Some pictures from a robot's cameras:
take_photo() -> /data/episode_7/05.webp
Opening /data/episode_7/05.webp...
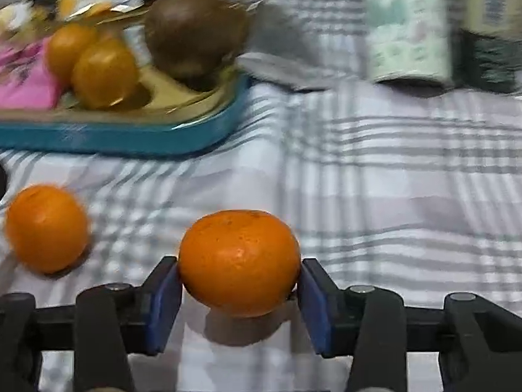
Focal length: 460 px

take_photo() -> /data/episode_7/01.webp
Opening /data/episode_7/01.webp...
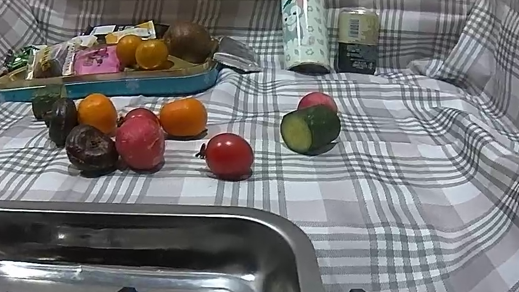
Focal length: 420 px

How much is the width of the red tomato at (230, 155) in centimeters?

4.1

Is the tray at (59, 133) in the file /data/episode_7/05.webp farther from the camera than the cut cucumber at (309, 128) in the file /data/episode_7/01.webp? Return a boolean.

false

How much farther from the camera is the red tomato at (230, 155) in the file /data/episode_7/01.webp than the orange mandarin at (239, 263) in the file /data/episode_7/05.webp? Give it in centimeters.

17.8

